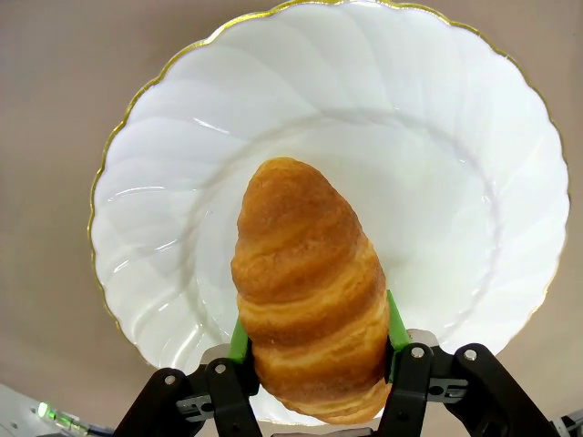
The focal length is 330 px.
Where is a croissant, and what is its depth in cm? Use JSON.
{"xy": [311, 290], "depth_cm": 10.2}
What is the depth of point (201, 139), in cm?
10.5
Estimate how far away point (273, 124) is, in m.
0.105
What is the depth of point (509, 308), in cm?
14.8
